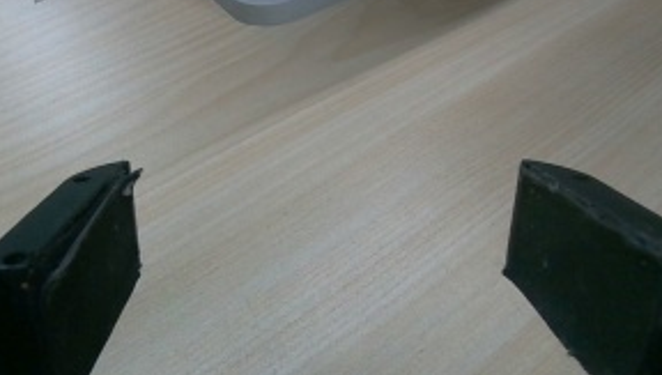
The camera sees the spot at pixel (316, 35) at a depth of two hundred thirty-nine millimetres.
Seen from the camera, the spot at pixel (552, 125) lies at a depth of two hundred four millimetres.
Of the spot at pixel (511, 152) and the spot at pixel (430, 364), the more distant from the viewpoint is the spot at pixel (511, 152).
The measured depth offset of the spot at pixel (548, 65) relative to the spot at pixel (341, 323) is eighty millimetres.
